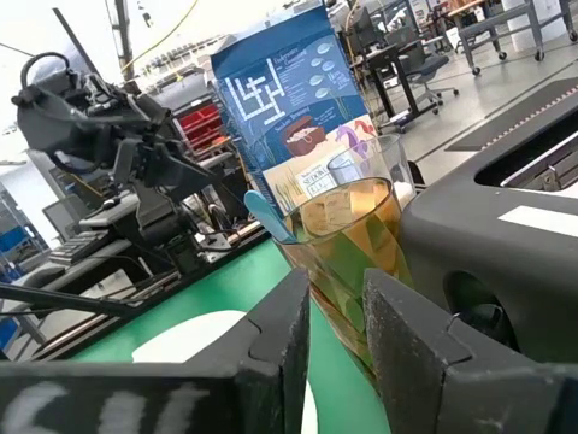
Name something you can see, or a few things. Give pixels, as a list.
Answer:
- teal handle (266, 216)

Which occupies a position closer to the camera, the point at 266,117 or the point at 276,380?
the point at 276,380

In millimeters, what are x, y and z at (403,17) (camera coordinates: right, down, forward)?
(1213, -2099, 4046)

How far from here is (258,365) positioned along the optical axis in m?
0.06

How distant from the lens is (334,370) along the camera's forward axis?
1.233ft

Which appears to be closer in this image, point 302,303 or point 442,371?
point 442,371

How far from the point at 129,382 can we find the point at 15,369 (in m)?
0.01

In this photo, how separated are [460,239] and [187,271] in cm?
73.0

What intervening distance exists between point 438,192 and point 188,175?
1.410 ft

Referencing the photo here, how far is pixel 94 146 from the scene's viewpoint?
50.7cm

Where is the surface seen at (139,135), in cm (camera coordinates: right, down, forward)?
(-20.3, -11.0, 53.0)

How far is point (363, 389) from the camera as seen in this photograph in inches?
13.24

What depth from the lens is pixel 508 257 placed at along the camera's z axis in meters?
0.13

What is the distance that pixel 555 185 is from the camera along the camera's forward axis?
20.3cm

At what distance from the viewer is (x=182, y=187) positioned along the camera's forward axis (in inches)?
21.82

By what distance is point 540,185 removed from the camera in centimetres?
20.1
